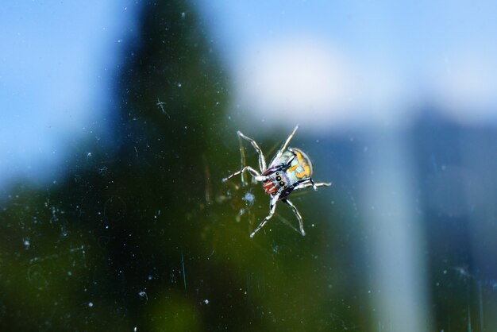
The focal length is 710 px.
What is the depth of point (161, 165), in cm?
6.0
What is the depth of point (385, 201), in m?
0.07
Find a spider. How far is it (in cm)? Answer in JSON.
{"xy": [281, 176], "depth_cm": 6.5}
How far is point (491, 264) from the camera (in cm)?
7.7
